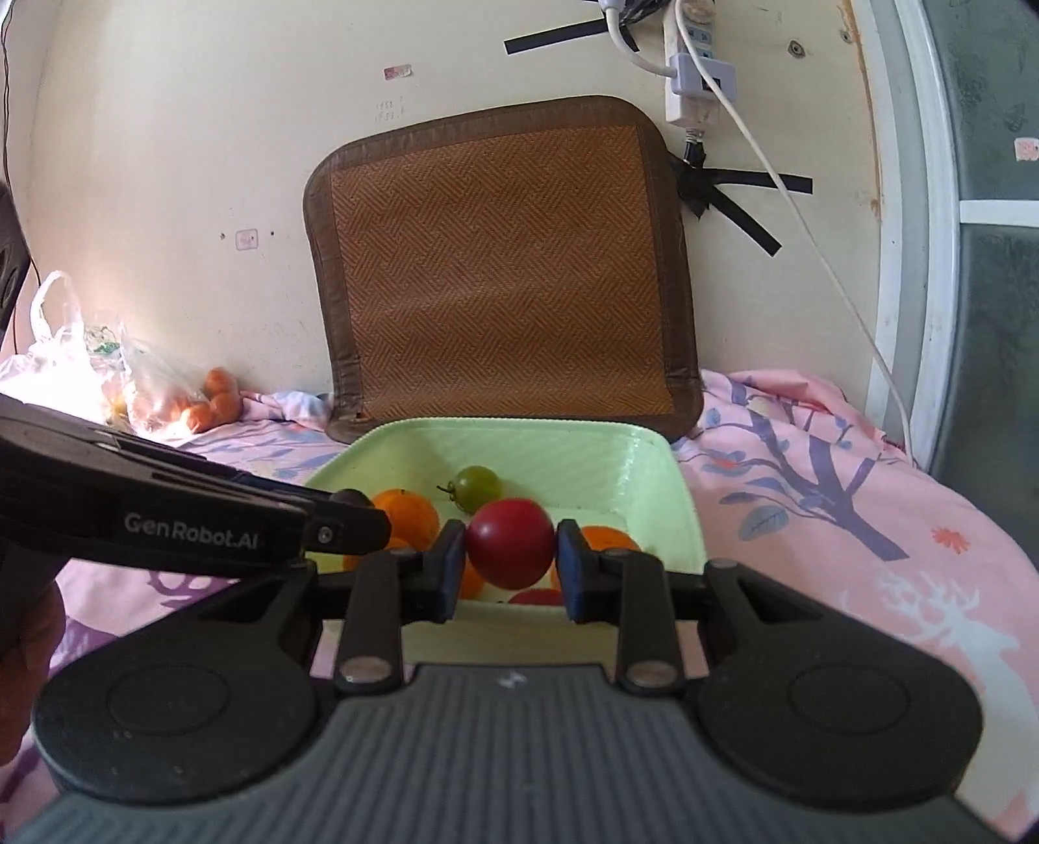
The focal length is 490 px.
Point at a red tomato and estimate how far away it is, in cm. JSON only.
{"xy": [510, 537], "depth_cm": 12.8}
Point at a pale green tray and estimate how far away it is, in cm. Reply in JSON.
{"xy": [593, 472], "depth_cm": 27.3}
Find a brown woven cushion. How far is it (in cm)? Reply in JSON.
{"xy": [499, 259], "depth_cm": 44.7}
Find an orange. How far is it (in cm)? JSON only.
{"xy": [413, 517], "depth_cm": 22.2}
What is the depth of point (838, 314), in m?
0.44
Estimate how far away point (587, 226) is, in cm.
42.7
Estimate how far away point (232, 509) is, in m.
0.09
